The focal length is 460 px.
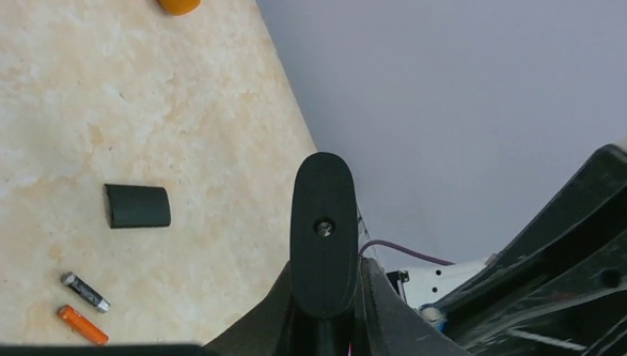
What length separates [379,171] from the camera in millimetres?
865

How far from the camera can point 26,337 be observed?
31.4 cm

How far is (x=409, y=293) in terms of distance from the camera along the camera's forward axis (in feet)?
1.79

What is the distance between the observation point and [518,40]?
0.71 metres

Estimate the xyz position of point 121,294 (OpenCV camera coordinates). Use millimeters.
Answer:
(-162, 98, 389)

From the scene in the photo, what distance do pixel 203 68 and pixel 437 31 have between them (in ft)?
1.26

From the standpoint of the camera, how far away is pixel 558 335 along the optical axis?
199 mm

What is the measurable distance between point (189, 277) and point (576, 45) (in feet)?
2.10

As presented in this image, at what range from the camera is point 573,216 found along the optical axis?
0.643ft

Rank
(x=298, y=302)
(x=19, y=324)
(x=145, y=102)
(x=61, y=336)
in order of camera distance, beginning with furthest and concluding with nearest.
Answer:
1. (x=145, y=102)
2. (x=61, y=336)
3. (x=19, y=324)
4. (x=298, y=302)

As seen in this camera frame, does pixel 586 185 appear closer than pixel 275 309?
No

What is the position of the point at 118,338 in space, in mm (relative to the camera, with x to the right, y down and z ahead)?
(-159, 131, 374)

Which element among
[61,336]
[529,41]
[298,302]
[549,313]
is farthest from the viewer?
[529,41]

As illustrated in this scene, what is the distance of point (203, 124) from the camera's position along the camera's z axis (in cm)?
55.6

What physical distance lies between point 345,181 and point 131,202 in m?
0.36

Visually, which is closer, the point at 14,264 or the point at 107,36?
the point at 14,264

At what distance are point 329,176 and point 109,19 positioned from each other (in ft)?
1.45

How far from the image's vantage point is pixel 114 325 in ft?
1.23

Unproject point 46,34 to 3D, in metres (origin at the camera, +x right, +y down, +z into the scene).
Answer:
(-0.221, -0.118, 0.398)

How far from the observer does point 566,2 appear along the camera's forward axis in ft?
2.21

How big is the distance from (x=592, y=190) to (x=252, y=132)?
50.0cm

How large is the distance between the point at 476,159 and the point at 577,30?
0.809 feet

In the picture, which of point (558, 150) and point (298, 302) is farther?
point (558, 150)
